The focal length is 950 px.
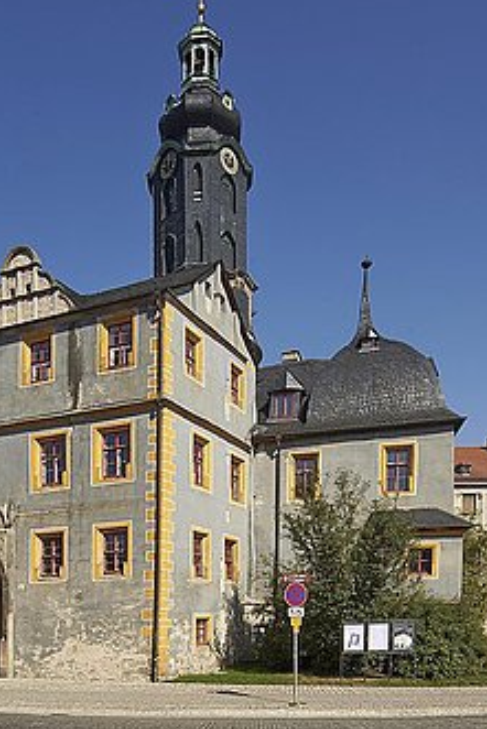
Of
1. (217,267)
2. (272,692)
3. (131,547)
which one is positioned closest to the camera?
(272,692)

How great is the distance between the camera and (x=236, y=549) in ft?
98.3

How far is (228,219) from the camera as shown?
4308 cm

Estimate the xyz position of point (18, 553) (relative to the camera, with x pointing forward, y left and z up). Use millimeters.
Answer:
(26722, 6425, -5422)

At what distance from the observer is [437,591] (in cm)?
2727

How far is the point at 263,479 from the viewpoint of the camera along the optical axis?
3200 centimetres

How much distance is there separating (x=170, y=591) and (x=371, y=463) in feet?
29.2

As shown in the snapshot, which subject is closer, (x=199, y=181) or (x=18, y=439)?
(x=18, y=439)

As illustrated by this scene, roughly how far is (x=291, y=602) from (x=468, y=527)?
1084cm

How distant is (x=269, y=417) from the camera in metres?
32.7

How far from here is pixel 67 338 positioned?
26966mm

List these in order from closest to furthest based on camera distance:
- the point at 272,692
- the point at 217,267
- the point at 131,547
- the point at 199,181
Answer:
the point at 272,692 → the point at 131,547 → the point at 217,267 → the point at 199,181

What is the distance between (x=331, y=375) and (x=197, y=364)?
6992 millimetres

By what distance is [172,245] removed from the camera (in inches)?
1659

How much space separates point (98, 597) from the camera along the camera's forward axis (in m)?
25.0

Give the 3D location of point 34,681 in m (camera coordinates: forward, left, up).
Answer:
(24.94, 5.59, -8.49)

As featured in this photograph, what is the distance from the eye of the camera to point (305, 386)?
109ft

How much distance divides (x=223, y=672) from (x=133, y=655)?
295 centimetres

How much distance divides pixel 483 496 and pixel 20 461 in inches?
1958

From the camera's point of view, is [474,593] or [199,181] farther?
[199,181]

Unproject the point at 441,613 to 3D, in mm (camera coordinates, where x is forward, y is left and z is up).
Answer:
(23951, -4925, -6215)

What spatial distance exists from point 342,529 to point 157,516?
15.9 feet

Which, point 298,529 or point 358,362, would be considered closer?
point 298,529
